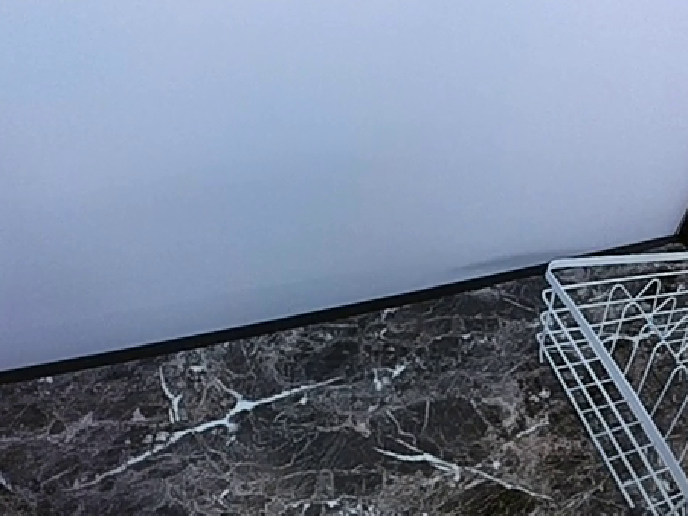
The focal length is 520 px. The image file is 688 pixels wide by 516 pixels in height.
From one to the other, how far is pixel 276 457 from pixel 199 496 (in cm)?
7.9

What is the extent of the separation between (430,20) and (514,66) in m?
0.116

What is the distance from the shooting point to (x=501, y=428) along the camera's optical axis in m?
0.477

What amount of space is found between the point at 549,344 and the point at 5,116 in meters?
0.599

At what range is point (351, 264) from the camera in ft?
1.956

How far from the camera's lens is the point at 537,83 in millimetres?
524

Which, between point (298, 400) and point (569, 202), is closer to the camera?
point (298, 400)

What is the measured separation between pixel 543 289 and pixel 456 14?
0.370 m

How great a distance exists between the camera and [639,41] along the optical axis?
0.530 m

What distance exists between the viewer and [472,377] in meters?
0.527

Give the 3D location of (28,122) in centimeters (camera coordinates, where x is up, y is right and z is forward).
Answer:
(11.2, -26.3, 37.2)

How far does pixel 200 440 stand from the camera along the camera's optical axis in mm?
449

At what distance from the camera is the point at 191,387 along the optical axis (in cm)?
49.6

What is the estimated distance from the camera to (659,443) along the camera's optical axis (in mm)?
331

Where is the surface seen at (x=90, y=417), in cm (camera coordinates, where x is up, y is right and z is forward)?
(-15.2, -24.8, 45.3)

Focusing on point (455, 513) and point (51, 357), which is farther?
point (51, 357)

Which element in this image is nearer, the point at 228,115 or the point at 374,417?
the point at 228,115

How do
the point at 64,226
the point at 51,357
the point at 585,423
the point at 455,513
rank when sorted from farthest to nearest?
the point at 51,357 → the point at 585,423 → the point at 64,226 → the point at 455,513

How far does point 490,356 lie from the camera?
1.811 ft

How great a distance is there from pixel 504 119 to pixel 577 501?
39.9 centimetres

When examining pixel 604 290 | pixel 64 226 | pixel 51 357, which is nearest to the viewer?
pixel 64 226

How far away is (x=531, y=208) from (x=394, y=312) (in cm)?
22.7

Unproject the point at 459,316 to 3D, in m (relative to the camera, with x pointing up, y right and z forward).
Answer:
(-0.068, 0.135, 0.598)
